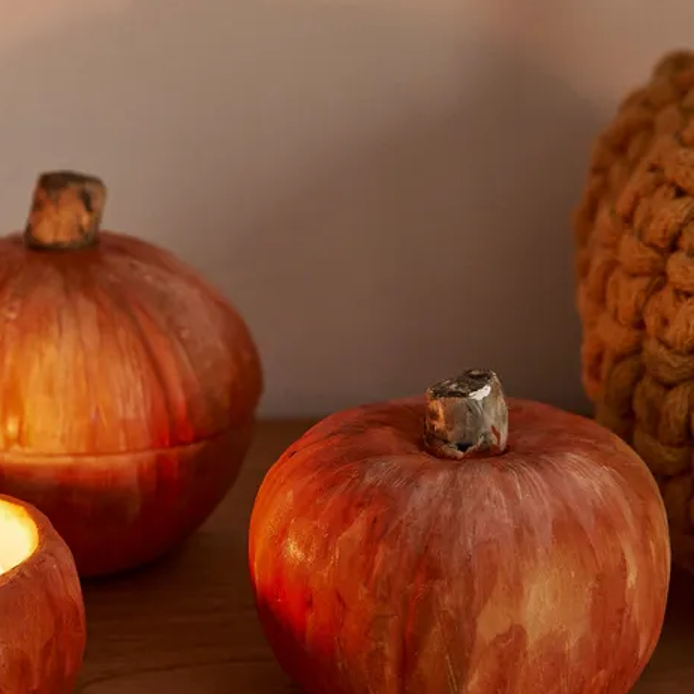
Question: Which is more close to camera, the pumpkin lid located at (x=65, y=341) or the ceramic pumpkin located at (x=462, y=568)?
Answer: the ceramic pumpkin

Question: Which is more close to camera, the spot at (x=462, y=221) or the spot at (x=189, y=315)?
Answer: the spot at (x=189, y=315)

Question: How much distance separates the camera from the spot at (x=212, y=544)?
Answer: 26.3 inches

Question: Give an estimate of the distance between the spot at (x=212, y=544) and the ceramic pumpkin located at (x=462, y=568).
Answer: 6.0 inches

Question: Could you estimate how far the spot at (x=209, y=630) is from the camera?
Answer: 24.0 inches

Question: What is the Euclidean distance between the spot at (x=189, y=315) and the pumpkin lid located at (x=65, y=341)?
Answer: 1.5 inches

